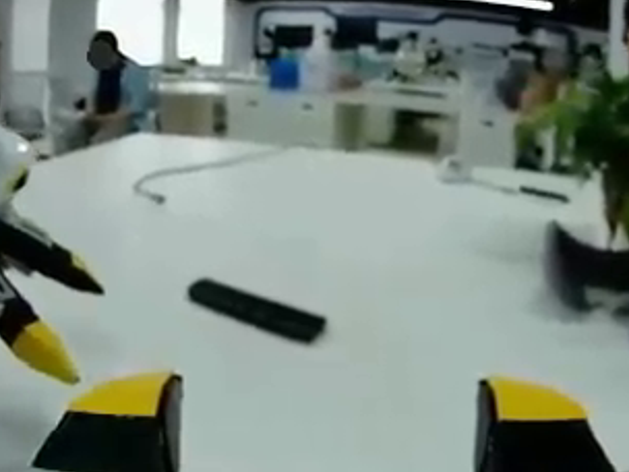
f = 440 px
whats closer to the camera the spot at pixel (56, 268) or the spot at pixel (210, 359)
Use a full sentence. In this photo, of the spot at pixel (56, 268) and the spot at pixel (210, 359), the one closer to the camera is the spot at pixel (56, 268).
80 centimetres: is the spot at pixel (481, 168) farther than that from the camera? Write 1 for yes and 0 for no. 1
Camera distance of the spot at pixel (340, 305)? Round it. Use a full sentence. The spot at pixel (340, 305) sits 46 centimetres from the camera.
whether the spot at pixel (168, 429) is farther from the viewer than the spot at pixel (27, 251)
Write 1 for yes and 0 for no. 0
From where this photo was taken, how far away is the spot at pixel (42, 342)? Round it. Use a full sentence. Seen from the camera, the spot at pixel (42, 342) lies at a depth of 23 centimetres.
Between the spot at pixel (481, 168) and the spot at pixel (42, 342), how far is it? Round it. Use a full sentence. In the real scene, the spot at pixel (42, 342) and the spot at pixel (481, 168) are separated by 104 centimetres, point to point.
